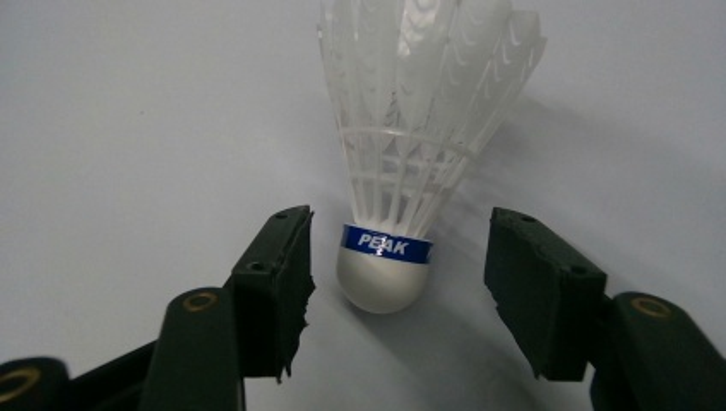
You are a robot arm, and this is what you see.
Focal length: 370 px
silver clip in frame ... False.
